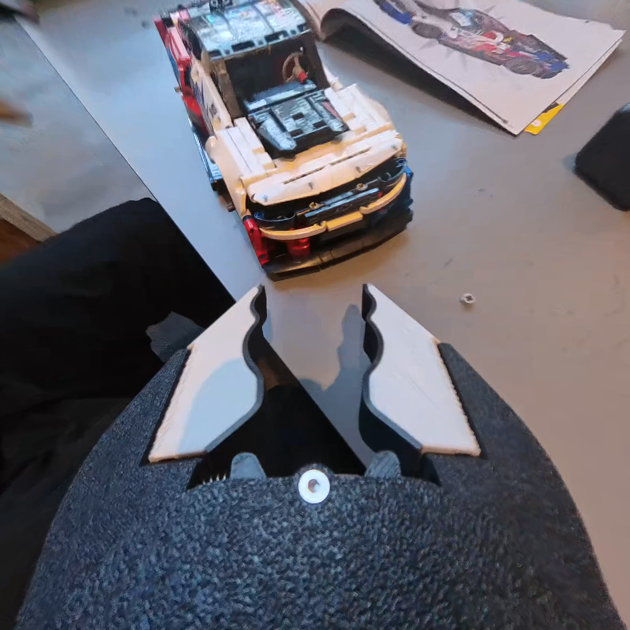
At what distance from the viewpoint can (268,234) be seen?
16.8 cm

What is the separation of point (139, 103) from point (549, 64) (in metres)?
0.423

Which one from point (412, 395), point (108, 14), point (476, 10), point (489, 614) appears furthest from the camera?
point (108, 14)

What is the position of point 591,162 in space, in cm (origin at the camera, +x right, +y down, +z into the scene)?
(21.4, -11.7, 20.5)

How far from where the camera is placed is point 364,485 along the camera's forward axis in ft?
0.170

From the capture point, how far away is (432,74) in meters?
0.253

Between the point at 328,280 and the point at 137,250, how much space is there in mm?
312

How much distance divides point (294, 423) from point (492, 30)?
1.471ft

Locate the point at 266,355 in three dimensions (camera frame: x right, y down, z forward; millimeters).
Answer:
(-32, 27, 182)

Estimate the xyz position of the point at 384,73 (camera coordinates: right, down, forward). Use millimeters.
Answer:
(75, -257, 285)

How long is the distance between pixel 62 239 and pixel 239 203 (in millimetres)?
336

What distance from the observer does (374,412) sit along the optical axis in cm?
7.0

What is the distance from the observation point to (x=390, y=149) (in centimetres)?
16.7

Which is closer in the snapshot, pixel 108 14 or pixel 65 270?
pixel 65 270

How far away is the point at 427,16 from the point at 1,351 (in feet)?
1.929

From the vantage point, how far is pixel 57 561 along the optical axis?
0.045 meters

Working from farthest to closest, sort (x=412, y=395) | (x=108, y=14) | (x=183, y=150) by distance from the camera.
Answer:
1. (x=108, y=14)
2. (x=183, y=150)
3. (x=412, y=395)

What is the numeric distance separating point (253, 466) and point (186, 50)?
31.5 cm

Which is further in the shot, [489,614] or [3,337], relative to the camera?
[3,337]

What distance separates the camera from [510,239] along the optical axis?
0.198 meters

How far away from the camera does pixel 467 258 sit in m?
0.194

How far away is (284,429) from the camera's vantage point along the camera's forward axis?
6.39 inches
